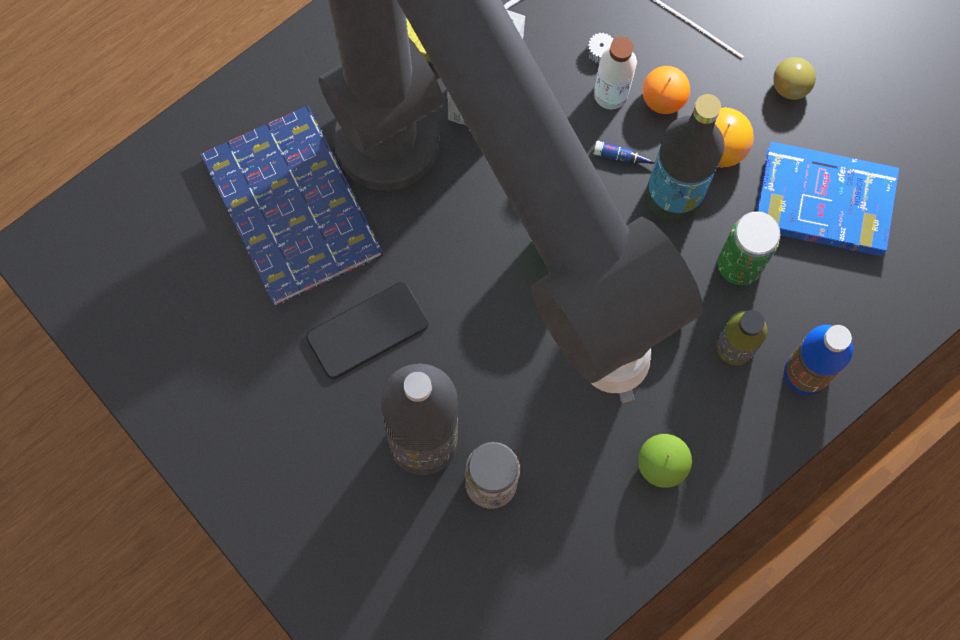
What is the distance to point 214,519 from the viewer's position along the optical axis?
6.472 ft

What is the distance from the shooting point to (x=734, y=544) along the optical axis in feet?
8.777

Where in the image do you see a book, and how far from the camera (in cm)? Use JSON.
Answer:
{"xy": [292, 205], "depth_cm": 206.9}

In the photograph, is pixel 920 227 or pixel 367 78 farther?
pixel 920 227

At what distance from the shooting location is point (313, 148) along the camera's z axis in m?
2.092

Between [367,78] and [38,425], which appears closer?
[367,78]

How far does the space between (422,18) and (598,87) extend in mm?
742

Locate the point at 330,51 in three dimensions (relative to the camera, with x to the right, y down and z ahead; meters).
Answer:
(-0.206, -0.370, 2.150)

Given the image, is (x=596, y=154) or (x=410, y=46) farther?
(x=596, y=154)

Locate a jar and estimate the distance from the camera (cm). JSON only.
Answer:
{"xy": [492, 475], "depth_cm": 187.4}

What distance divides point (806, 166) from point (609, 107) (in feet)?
0.907

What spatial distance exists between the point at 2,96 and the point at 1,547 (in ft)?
2.734

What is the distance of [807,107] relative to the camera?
7.015ft

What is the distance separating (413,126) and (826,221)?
0.560 meters

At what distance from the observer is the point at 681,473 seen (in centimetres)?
194.5

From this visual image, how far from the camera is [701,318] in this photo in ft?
6.739

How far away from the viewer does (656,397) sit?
2024 mm

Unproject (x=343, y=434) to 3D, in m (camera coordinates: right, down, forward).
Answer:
(-0.175, 0.147, 2.005)

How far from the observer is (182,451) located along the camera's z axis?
1996mm
